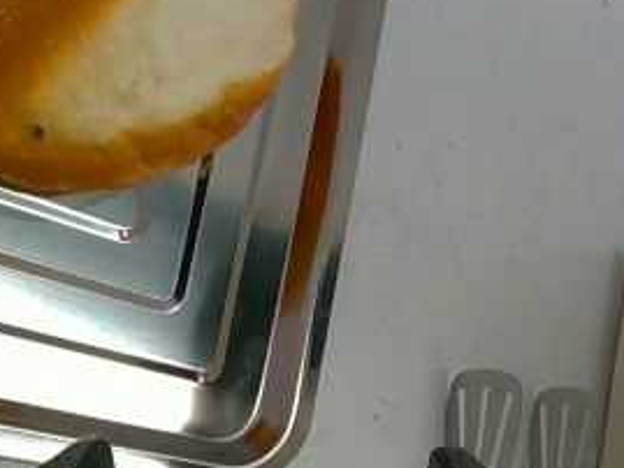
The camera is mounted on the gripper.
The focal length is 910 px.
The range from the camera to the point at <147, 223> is 34.9 cm.
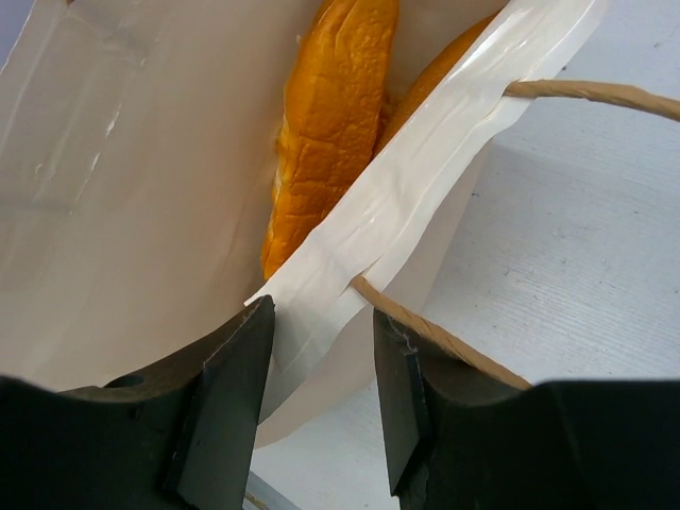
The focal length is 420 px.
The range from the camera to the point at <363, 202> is 14.6 cm.
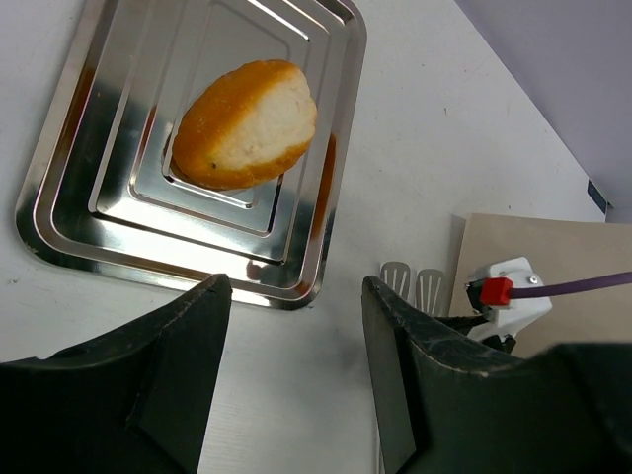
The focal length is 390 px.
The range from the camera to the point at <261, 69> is 31.9 cm.
